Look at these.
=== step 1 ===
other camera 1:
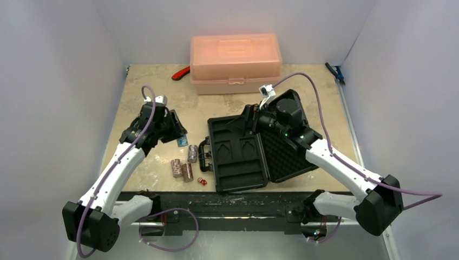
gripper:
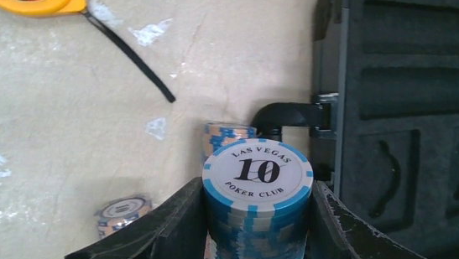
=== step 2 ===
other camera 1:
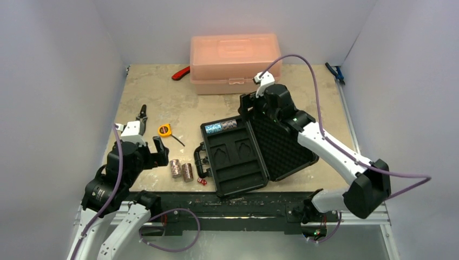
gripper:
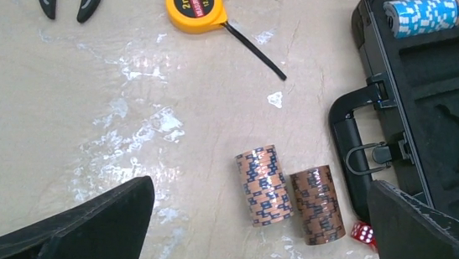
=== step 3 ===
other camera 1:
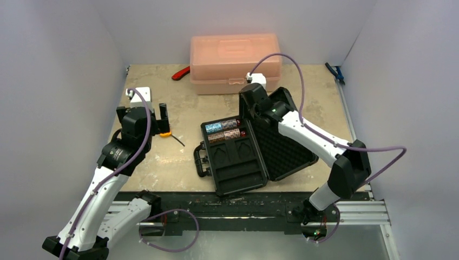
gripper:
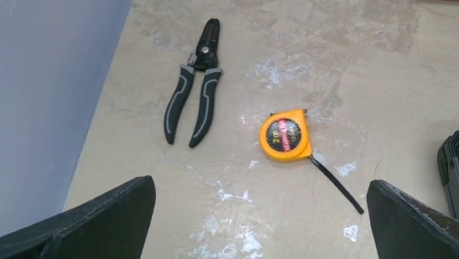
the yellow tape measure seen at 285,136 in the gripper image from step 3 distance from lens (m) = 0.405
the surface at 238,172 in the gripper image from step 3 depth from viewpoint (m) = 0.426
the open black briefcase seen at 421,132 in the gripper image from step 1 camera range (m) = 0.294
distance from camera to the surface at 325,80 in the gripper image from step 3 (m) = 0.438
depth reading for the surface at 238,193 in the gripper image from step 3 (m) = 0.419
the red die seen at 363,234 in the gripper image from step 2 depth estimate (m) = 0.342
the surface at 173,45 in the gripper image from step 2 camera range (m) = 0.382
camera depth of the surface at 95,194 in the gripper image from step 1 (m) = 0.283
